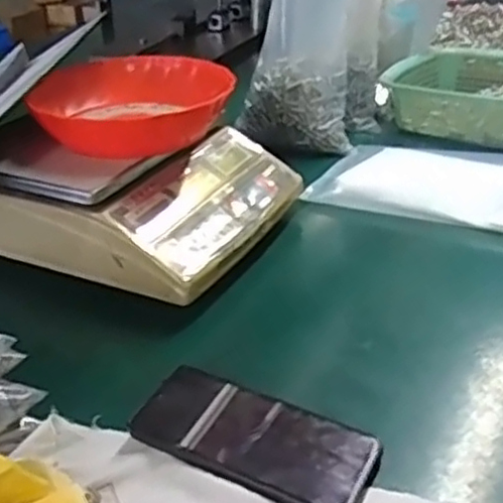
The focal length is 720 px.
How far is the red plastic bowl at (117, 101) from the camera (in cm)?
76.9
